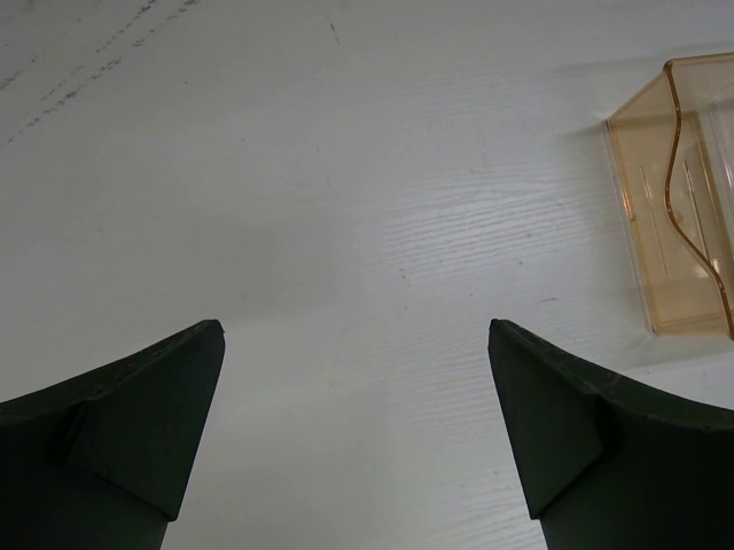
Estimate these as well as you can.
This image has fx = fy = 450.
Could you check if the amber container at column 688, row 229 is closer to the camera than 20 centimeters? -> No.
Quick sanity check: the point at column 411, row 261 more than 50 centimeters out from the camera? -> No.
the depth at the point at column 310, row 171? Answer in a sentence. -> Its depth is about 29.1 centimeters.
Can you tell how far the point at column 51, row 320 is from the camera? Tell me briefly. -> Roughly 26.8 centimeters.
